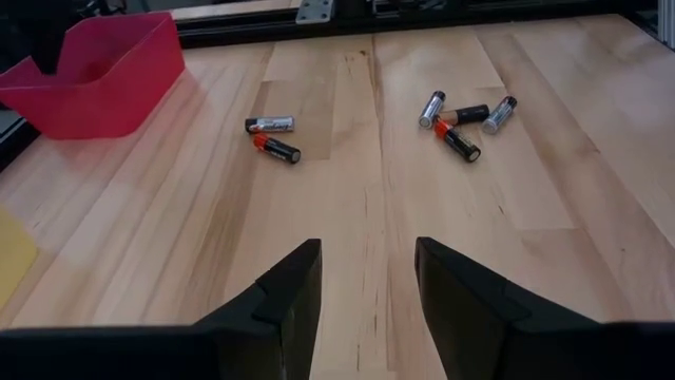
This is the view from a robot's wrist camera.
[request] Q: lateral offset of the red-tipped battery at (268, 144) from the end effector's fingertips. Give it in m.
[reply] Best guess: 0.077 metres left.
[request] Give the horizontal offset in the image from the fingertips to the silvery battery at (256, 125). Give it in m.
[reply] Estimate: 0.094 metres left.
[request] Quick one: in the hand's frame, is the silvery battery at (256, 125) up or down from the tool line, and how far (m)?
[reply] Approximately 0.003 metres up.
